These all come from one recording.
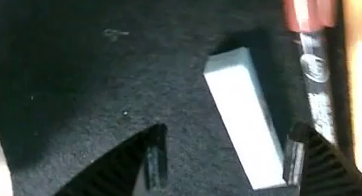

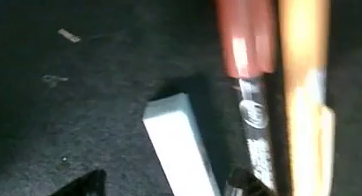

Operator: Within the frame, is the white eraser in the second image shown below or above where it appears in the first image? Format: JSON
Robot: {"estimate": "below"}
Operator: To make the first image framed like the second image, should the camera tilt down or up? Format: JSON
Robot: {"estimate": "up"}
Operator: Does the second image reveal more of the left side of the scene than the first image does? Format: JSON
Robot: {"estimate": "no"}
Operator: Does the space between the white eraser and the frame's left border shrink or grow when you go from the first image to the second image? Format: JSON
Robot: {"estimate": "shrink"}
